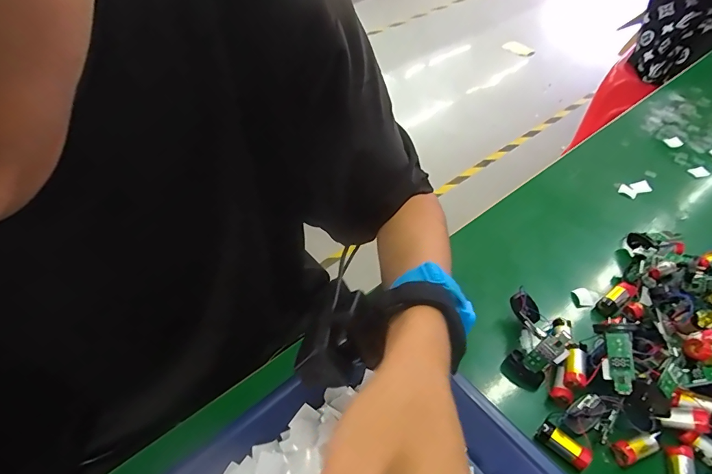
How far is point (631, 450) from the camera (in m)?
0.294
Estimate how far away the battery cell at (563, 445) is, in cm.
30.3
